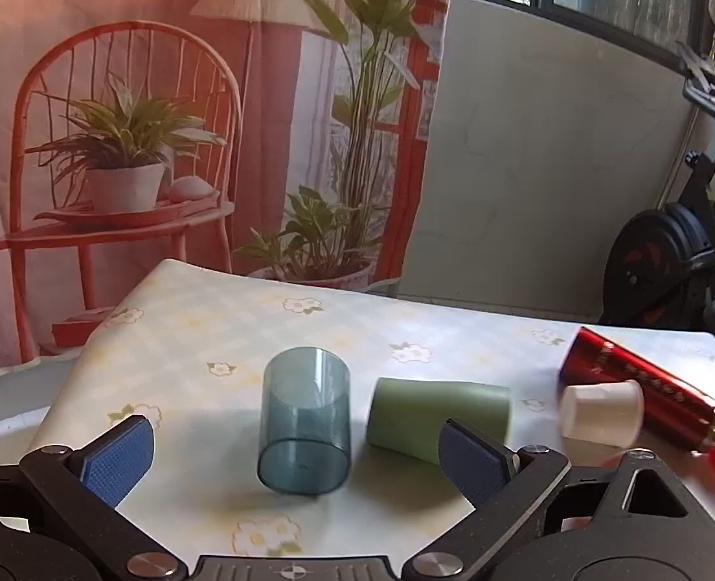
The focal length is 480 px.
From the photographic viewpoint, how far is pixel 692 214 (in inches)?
43.93

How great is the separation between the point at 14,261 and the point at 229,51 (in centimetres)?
51.4

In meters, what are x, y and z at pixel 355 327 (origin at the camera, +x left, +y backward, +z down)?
(0.002, -0.519, 0.039)

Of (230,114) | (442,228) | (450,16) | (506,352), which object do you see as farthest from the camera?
(442,228)

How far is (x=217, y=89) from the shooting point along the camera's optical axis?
762mm

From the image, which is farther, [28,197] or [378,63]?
[378,63]

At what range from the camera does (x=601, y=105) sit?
1335mm

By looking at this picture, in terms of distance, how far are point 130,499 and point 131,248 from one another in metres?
0.614

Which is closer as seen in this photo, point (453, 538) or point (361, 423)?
point (453, 538)

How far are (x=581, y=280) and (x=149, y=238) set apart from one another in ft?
4.680

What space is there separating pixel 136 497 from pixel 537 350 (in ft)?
1.464

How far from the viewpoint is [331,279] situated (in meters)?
1.128

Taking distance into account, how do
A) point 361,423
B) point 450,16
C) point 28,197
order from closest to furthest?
1. point 361,423
2. point 28,197
3. point 450,16

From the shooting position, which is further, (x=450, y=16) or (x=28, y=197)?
(x=450, y=16)

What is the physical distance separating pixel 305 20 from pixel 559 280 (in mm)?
1232

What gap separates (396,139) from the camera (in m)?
1.058

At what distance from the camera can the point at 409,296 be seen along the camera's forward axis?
160.8 cm

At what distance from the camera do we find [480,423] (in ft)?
1.063

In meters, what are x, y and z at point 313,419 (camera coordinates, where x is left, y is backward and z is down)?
(0.027, -0.305, 0.083)

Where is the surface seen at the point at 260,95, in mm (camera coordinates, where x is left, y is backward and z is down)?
(169, -820, -357)

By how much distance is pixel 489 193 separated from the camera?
4.806 ft

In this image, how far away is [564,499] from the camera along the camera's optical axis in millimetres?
89

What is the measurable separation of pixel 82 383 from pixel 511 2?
4.903ft
